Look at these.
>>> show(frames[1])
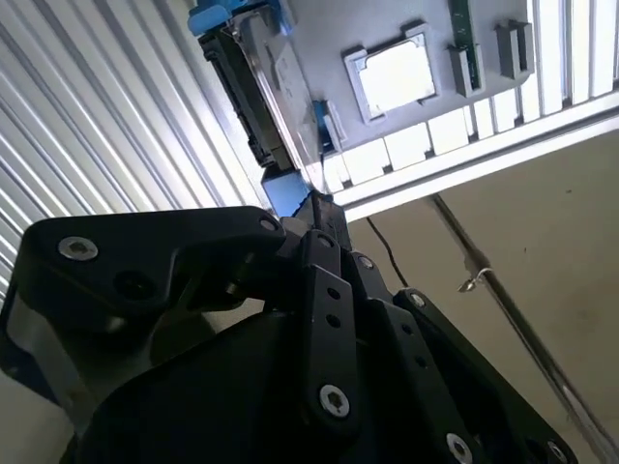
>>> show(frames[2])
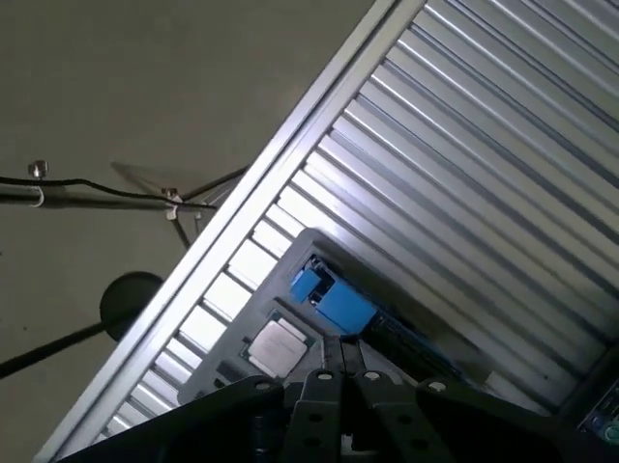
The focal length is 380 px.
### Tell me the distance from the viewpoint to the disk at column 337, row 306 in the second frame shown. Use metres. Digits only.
0.192

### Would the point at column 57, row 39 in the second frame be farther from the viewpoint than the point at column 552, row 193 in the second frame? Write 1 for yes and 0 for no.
1

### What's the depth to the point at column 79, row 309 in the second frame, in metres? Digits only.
1.226

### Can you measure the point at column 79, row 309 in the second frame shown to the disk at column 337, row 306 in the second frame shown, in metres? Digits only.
1.306

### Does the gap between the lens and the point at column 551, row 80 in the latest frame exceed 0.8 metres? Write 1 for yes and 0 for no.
0

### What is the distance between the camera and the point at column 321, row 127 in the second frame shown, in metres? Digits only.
0.348

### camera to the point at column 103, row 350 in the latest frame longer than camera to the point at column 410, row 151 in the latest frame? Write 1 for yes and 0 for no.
1

